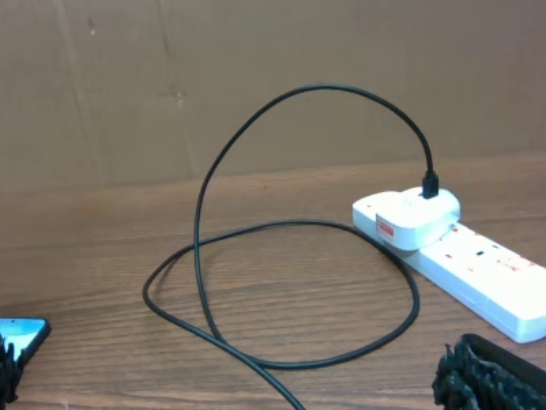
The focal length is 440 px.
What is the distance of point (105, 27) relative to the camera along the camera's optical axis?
0.562 meters

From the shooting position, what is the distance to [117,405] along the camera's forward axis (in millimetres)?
307

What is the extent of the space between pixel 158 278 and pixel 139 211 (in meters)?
0.164

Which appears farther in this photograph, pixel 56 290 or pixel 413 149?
pixel 413 149

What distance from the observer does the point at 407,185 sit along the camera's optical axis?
54.9 centimetres

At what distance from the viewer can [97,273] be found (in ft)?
1.495

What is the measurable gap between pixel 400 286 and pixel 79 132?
493mm

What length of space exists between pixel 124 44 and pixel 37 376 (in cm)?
42.1

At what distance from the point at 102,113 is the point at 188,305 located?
35.4 centimetres

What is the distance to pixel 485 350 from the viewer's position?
89 millimetres

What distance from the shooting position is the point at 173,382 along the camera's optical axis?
12.64 inches

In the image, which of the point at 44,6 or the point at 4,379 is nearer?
the point at 4,379

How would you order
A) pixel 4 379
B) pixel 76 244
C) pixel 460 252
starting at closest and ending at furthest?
pixel 4 379 → pixel 460 252 → pixel 76 244

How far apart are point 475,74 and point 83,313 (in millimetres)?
529

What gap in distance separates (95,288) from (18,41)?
0.382 metres

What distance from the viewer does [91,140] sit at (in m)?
0.634

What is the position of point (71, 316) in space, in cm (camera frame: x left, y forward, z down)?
(18.6, 39.7, 10.3)

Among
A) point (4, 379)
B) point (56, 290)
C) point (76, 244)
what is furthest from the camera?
point (76, 244)

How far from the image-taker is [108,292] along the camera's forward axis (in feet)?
1.393

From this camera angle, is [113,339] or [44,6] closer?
[113,339]

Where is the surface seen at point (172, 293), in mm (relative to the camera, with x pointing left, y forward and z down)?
(95, 412, 83)

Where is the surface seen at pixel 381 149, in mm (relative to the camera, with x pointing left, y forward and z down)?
(-147, 616, -77)

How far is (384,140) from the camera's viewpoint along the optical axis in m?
0.611
